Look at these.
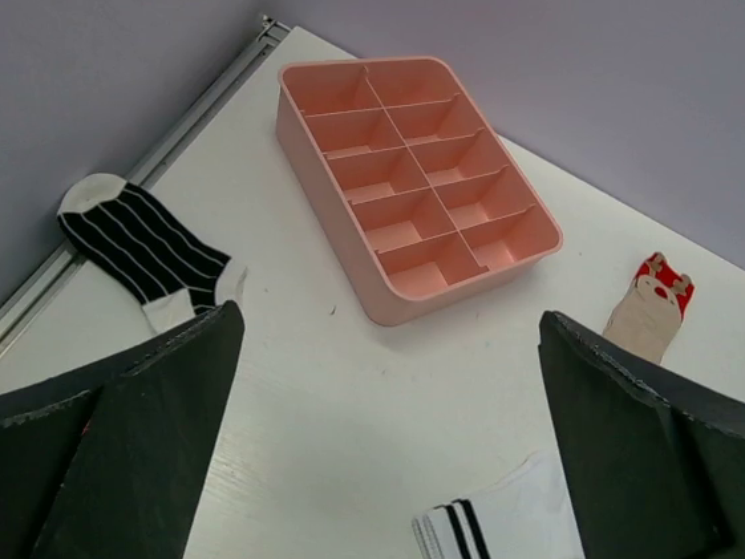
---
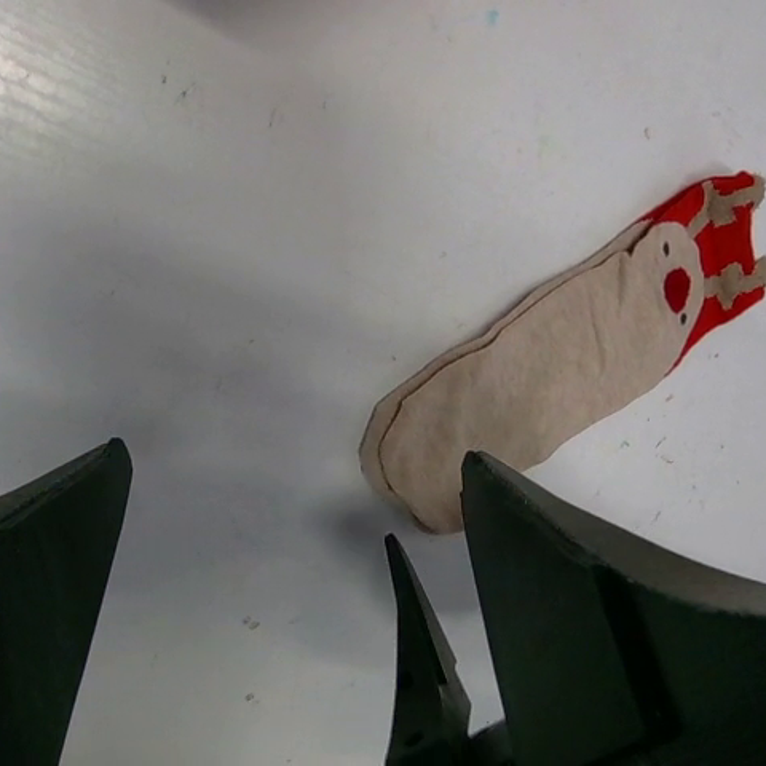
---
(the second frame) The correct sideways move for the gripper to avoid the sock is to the left.
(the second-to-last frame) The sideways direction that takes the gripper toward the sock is left.
